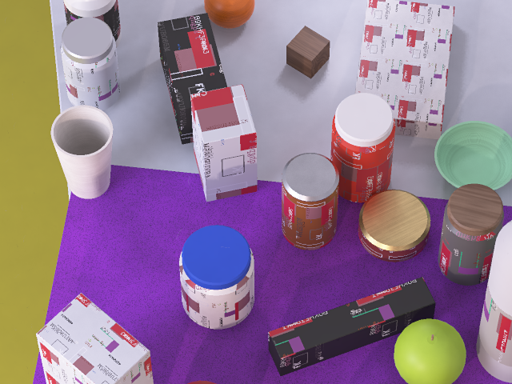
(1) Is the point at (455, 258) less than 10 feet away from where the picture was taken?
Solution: Yes.
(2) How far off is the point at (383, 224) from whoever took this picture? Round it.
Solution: 8 feet.
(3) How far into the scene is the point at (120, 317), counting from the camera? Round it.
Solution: 8 feet.
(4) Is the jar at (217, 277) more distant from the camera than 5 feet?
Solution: Yes.
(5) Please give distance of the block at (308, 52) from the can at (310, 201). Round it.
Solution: 1 foot.
